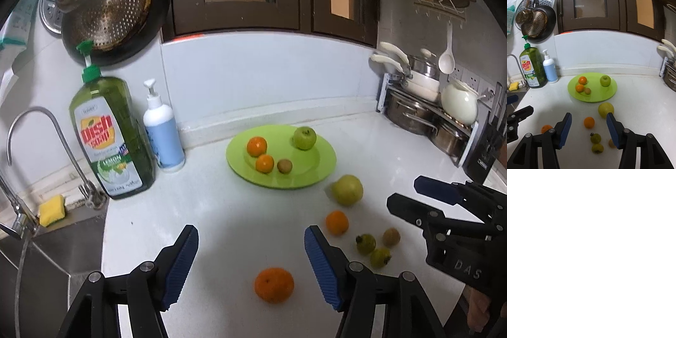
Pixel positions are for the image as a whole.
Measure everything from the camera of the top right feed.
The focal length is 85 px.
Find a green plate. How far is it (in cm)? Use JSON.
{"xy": [601, 98], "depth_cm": 30.9}
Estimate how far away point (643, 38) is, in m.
0.342
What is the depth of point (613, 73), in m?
0.483
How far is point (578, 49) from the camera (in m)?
0.408
